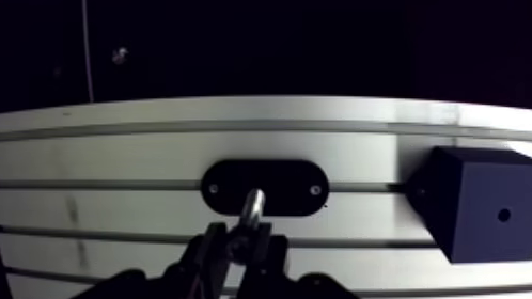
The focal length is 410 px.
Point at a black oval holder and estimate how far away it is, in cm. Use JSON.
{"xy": [291, 179], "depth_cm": 32.3}
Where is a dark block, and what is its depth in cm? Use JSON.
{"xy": [478, 188], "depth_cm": 26.4}
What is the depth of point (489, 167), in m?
0.260
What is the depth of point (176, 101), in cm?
31.5
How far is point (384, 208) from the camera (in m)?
0.341
